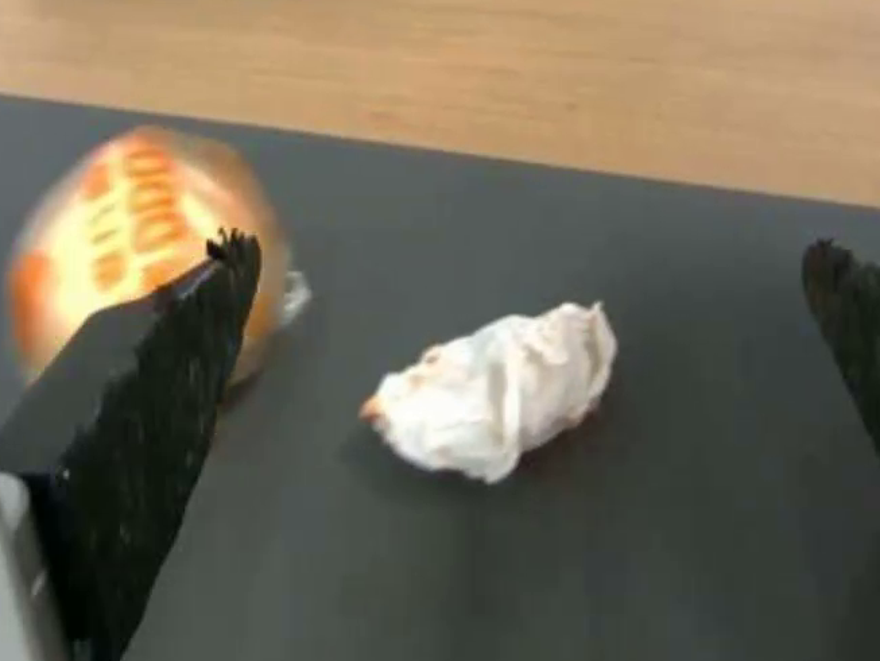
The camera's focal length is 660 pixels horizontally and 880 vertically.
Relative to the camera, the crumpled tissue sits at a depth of 196 millimeters.
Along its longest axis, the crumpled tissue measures 78 millimeters.
